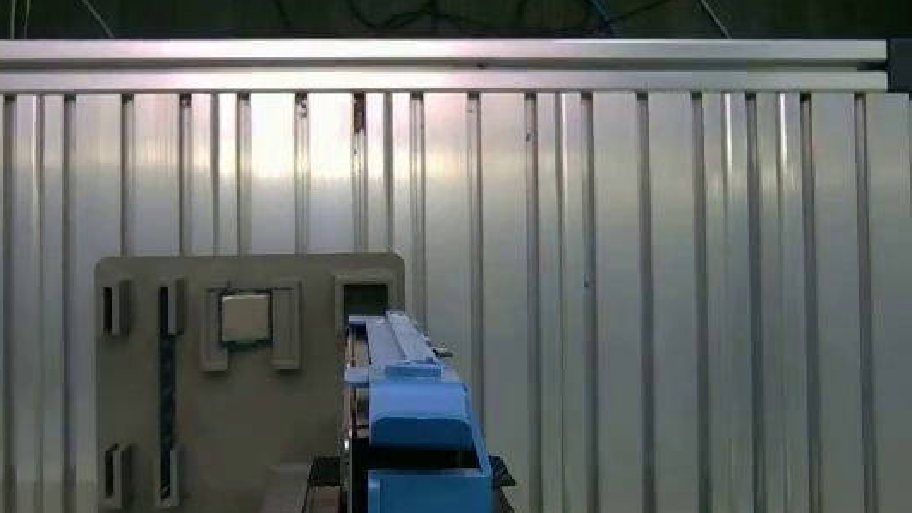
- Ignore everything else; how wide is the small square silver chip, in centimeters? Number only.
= 3.1
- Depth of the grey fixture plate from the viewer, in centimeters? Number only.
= 45.3
